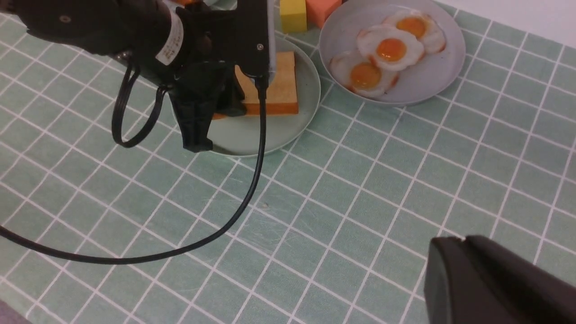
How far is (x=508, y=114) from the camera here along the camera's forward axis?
50.0 centimetres

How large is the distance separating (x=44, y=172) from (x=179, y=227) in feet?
0.63

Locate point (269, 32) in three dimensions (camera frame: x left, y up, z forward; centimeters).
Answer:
(2.3, 11.6, 34.7)

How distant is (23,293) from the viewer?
0.44 metres

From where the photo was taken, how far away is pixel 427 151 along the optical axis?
0.48 m

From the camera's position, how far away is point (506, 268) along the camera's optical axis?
92 mm

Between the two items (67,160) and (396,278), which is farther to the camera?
(67,160)

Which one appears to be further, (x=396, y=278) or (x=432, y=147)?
(x=432, y=147)

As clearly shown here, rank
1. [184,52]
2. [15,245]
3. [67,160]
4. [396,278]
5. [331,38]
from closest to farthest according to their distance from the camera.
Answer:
[184,52] < [396,278] < [15,245] < [67,160] < [331,38]

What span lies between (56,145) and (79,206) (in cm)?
9.7

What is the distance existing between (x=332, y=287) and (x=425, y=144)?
204mm

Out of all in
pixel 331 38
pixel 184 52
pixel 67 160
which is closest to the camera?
pixel 184 52

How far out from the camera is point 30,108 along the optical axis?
1.785 ft

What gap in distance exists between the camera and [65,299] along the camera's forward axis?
0.43 meters

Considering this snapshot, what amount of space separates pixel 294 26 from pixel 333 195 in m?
0.25

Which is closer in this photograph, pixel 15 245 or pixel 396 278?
pixel 396 278

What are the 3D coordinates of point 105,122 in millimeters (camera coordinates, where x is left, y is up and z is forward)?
(246, 61, 528)

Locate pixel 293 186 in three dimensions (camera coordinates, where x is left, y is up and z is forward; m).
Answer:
(0.004, -0.020, 0.475)

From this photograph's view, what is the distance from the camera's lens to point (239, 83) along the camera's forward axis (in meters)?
0.45

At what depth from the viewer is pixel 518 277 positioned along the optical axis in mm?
89

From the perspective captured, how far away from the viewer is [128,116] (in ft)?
1.74

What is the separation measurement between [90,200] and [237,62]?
26.2 cm

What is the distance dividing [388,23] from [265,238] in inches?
13.42
